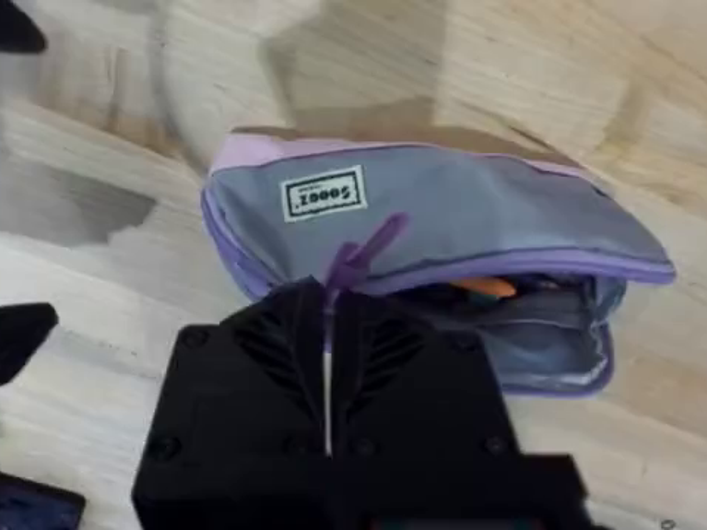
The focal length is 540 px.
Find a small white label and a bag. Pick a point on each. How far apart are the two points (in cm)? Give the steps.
Small white label: pixel (324, 193), depth ≈ 25.2 cm
Bag: pixel (394, 220), depth ≈ 23.8 cm
Offset in the image plane ≈ 3.3 cm
Depth offset = 25.2 − 23.8 = 1.4 cm
Straight-line distance = √(offset in the image plane² + depth offset²) = √(3.3² + 1.4²) = 3.6 cm
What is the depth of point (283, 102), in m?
0.283
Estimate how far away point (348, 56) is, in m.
0.273
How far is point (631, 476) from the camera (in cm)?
40.9
